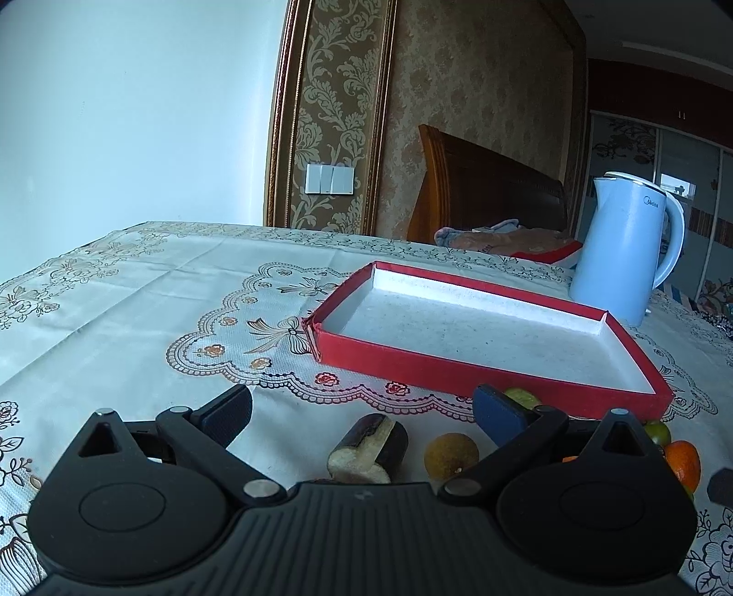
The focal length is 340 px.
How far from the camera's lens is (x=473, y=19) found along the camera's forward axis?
1.189 metres

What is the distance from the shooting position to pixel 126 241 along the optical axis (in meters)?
0.528

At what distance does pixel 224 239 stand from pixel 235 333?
13.22 inches

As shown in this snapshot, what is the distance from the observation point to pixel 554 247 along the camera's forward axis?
1.500 m

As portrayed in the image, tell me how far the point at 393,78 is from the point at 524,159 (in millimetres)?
1253

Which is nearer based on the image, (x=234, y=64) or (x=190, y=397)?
(x=190, y=397)

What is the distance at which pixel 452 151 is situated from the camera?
1.297m

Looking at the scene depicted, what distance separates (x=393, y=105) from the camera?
1.115 meters

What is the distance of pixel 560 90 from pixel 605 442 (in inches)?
118.94

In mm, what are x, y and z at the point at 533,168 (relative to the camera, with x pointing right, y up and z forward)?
(1167, 934, 2013)

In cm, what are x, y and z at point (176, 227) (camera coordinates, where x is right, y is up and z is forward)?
(-40.4, 16.8, 65.7)

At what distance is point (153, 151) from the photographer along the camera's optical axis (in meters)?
0.709

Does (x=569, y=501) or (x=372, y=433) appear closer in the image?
(x=569, y=501)

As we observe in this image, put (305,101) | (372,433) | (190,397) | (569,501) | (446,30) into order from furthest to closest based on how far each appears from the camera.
(446,30) → (305,101) → (190,397) → (372,433) → (569,501)

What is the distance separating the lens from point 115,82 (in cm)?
55.9

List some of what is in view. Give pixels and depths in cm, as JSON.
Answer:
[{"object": "brown round fruit", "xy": [451, 455], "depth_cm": 16.8}, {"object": "shallow red tray", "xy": [458, 367], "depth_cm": 23.0}, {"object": "light blue kettle", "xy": [626, 257], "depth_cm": 41.1}]

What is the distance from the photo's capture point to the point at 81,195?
2.038ft

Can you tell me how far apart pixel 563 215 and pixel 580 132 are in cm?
93.3
